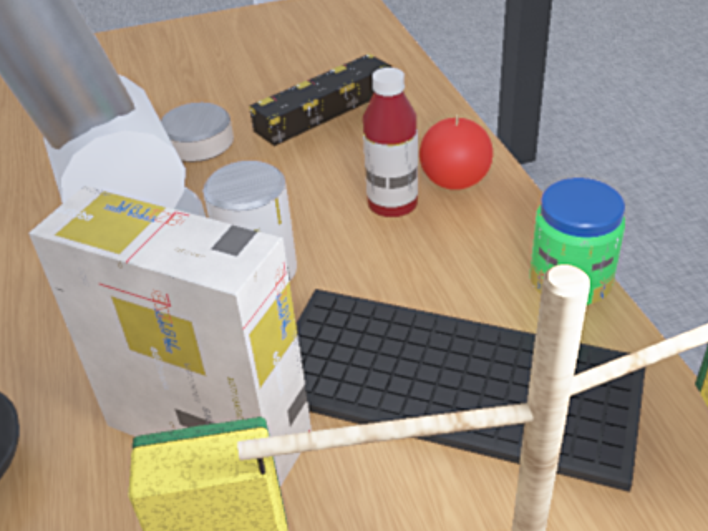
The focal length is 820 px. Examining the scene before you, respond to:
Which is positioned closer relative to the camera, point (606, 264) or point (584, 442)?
point (584, 442)

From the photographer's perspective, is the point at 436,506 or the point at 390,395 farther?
the point at 390,395

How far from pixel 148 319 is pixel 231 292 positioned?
8.9 centimetres

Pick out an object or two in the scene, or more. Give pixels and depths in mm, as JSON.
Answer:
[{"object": "box", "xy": [176, 316], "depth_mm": 530}]

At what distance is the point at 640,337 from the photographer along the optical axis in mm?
718

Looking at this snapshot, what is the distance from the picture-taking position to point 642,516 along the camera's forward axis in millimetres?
590

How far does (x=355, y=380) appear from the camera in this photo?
679 millimetres

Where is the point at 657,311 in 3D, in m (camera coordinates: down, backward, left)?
(0.115, -2.044, -0.761)

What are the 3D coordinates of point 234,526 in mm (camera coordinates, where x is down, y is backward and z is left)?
(123, -388, 56)

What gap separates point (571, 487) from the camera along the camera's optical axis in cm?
61.2

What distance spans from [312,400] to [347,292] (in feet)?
0.471

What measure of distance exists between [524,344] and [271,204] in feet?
0.824

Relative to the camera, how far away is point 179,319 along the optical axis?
1.741 ft

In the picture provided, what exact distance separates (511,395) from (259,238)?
0.259 meters

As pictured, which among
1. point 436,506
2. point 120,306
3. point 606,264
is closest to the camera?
point 120,306

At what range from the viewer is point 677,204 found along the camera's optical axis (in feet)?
7.726

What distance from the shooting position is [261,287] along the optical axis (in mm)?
515

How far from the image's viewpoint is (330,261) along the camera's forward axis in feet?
2.685
